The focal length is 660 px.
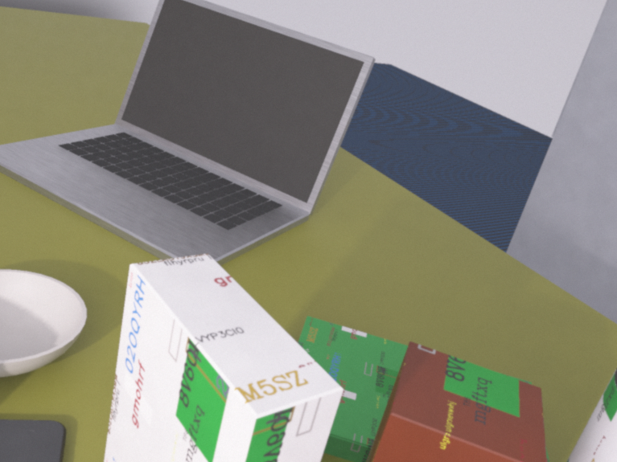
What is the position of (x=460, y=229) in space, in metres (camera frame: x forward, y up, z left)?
(0.899, 0.002, -0.208)

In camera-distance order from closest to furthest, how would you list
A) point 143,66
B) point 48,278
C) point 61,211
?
point 48,278 < point 61,211 < point 143,66

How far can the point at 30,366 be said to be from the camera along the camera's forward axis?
437 millimetres

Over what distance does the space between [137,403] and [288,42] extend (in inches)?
24.47

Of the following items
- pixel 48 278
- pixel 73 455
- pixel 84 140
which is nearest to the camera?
pixel 73 455

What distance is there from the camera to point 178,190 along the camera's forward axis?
770 millimetres

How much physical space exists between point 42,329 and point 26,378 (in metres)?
0.051

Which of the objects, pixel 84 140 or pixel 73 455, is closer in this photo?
pixel 73 455

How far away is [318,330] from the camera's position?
0.566 meters

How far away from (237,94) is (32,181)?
27.7cm

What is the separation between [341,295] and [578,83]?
134.4 cm

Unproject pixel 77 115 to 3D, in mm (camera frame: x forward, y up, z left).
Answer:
(953, 168, 335)

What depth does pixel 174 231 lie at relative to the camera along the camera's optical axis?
67.7 centimetres

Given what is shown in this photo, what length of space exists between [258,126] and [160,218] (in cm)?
20.4

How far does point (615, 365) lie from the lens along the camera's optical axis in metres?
0.666

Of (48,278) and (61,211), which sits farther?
(61,211)

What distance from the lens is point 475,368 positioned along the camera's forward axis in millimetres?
372

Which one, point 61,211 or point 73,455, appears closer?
point 73,455

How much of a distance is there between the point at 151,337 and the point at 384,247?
1.790 feet

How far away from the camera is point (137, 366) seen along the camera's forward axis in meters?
0.279

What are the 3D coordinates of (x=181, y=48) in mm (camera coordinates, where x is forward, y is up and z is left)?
(882, 246, 171)

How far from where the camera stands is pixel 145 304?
0.268 meters
